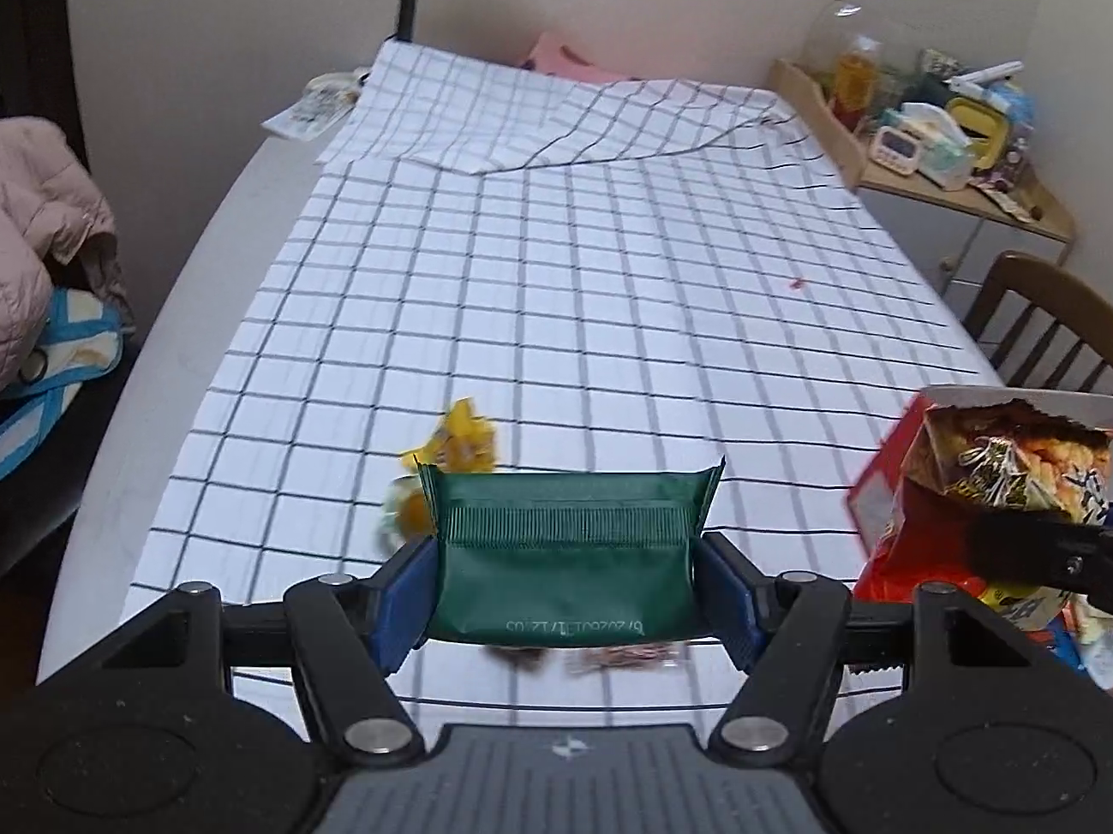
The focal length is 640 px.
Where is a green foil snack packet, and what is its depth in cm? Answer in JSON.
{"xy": [547, 558], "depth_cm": 14.3}
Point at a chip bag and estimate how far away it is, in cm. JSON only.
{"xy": [1014, 455], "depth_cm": 14.7}
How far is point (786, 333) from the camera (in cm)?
54.8
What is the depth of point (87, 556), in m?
0.286
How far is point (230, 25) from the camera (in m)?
0.815
